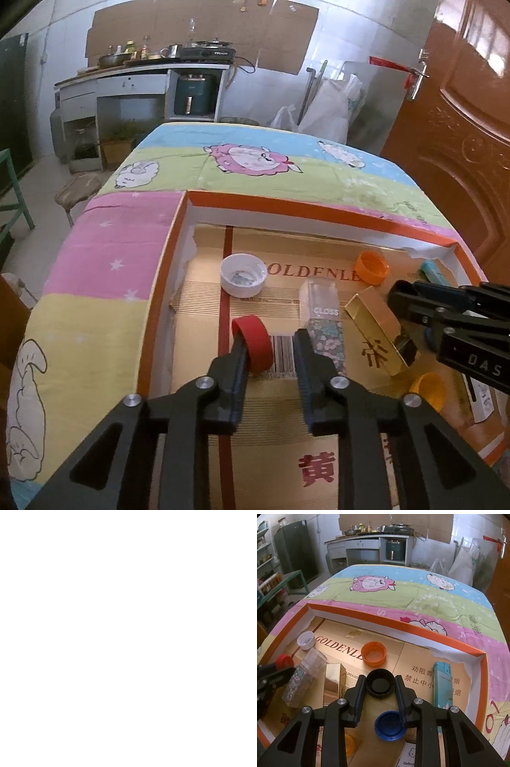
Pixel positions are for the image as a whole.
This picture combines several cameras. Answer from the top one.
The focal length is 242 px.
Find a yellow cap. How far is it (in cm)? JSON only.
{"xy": [430, 390], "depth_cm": 12.8}
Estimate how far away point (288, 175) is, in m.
0.287
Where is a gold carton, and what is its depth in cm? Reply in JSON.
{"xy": [381, 329], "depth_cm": 13.7}
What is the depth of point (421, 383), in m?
0.130
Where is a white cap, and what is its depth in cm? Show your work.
Pixel: (243, 275)
Endpoints: (220, 275), (267, 275)
Size in the image = 267 - 220 = 47 px
Real size ≈ 3.0 cm
Depth = focal length × real size / size in the image = 242 × 3.0 / 47 = 15.4 cm
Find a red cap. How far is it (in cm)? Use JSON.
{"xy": [253, 345], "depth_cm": 10.4}
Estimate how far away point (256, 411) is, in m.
0.110
